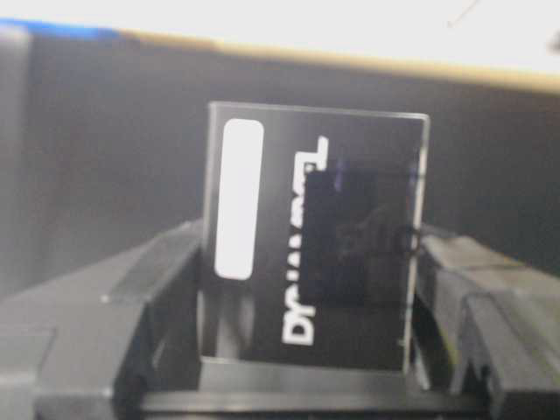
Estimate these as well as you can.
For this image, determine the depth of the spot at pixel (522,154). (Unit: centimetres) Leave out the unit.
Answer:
33.9
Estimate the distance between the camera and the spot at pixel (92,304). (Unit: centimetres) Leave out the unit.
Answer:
8.9
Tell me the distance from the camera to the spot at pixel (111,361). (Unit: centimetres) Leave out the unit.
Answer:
7.9
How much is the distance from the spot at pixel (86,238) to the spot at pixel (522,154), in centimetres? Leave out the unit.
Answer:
25.8
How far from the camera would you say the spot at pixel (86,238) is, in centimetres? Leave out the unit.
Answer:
31.6
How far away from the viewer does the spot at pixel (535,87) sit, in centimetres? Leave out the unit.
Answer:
31.8
